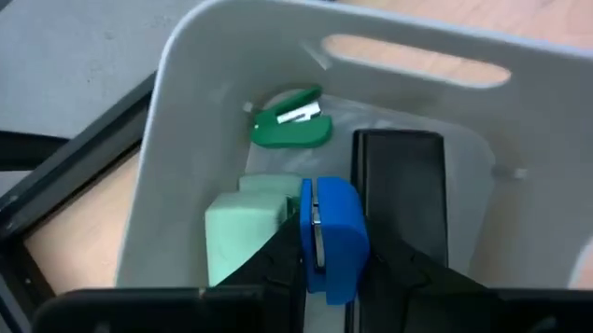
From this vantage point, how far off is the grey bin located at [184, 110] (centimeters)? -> Depth: 9.7 centimeters.
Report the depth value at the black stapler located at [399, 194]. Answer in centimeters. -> That's 10.6 centimeters.
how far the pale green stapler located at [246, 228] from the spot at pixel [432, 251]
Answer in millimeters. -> About 64 millimeters apart.
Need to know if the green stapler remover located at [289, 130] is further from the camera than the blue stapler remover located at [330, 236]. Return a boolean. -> True
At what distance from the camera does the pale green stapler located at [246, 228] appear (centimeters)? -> Around 10.5 centimeters.
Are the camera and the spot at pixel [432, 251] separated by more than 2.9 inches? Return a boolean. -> True
